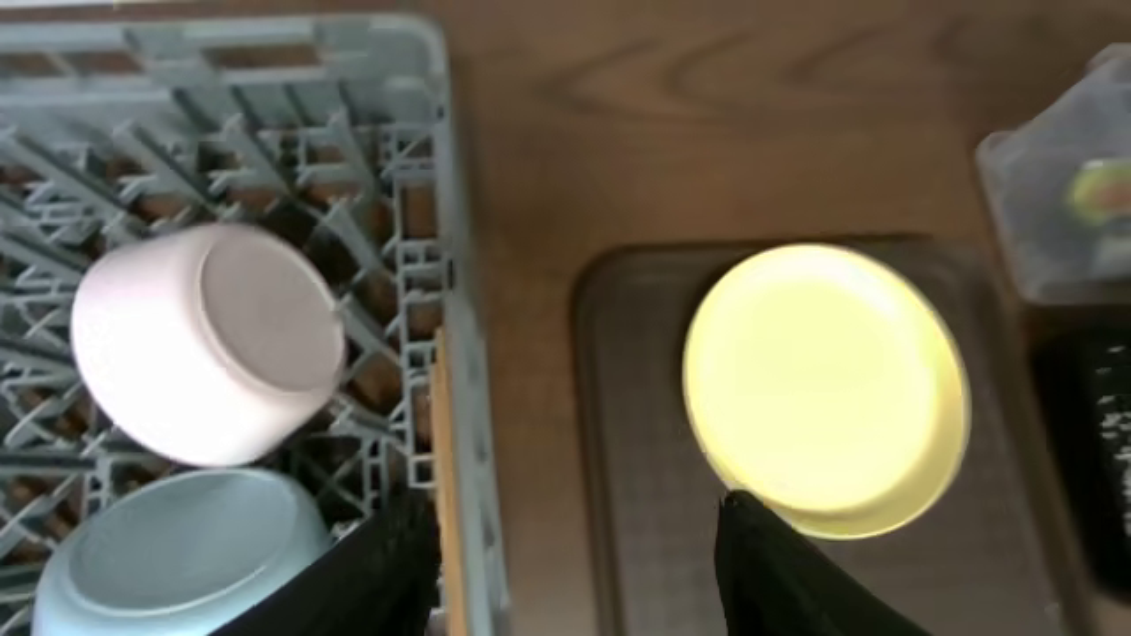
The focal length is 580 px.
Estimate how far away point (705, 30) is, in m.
0.45
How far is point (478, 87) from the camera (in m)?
0.42
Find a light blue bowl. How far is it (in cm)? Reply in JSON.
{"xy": [163, 567], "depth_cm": 22.0}
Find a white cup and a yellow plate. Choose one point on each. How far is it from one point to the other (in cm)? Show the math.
White cup: at (209, 334), depth ~ 23.1 cm
Yellow plate: at (826, 394), depth ~ 37.5 cm
Offset in the image plane ~ 31.7 cm
Depth offset = 37.5 - 23.1 = 14.4 cm
Total distance = sqrt(offset in the image plane**2 + depth offset**2) = sqrt(31.7**2 + 14.4**2) = 34.8 cm
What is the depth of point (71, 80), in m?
0.33
